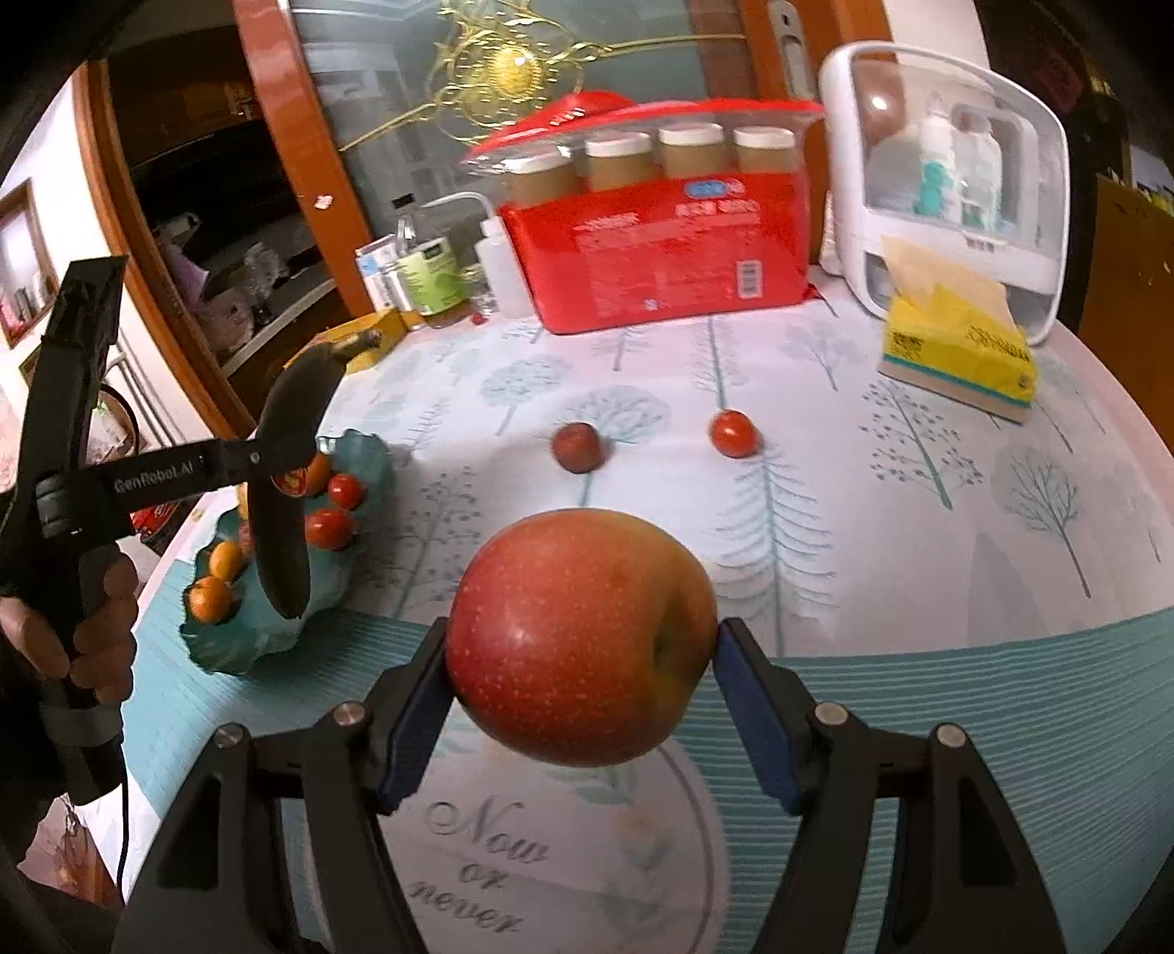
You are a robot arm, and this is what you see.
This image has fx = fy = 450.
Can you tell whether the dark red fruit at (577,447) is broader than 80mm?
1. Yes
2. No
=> 2
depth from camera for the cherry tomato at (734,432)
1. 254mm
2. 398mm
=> 1
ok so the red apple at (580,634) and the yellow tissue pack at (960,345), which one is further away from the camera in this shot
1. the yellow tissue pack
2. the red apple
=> 1
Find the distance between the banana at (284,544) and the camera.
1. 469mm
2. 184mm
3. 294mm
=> 2
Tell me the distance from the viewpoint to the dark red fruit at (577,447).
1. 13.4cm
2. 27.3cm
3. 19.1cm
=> 2
